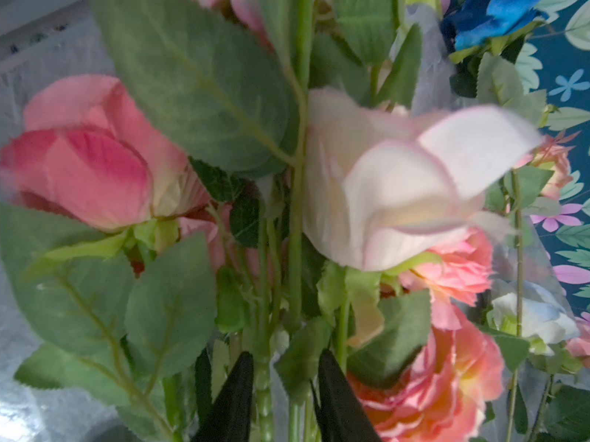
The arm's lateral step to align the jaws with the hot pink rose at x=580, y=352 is 34.5 cm to the right.
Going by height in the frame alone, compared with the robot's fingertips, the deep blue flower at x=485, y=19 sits higher.
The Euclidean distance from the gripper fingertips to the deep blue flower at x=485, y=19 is 29.4 cm.
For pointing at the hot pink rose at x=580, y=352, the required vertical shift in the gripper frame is down.
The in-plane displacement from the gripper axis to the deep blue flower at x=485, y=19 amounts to 16.7 cm to the right and 13.8 cm up.
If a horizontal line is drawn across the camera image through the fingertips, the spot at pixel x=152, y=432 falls below it.
